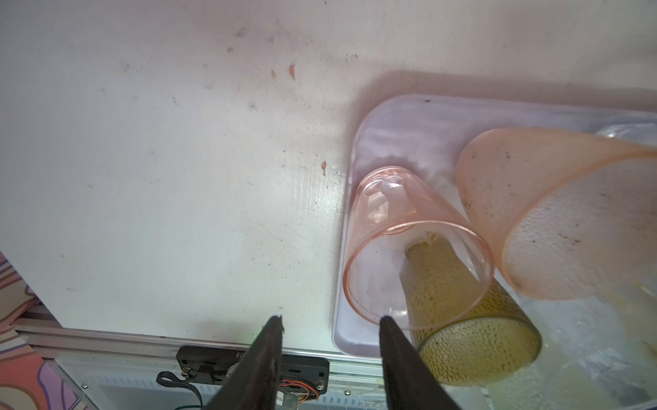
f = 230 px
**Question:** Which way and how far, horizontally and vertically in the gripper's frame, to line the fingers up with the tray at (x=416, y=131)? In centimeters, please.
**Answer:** Right: 6.0 cm, up: 5.7 cm.

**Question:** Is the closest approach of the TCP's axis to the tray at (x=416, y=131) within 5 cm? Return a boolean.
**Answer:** False

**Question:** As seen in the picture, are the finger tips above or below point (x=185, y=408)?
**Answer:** Above.

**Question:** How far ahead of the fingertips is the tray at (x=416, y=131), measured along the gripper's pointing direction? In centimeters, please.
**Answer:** Roughly 9.7 cm.

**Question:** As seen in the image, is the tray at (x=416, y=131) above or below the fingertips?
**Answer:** Above.

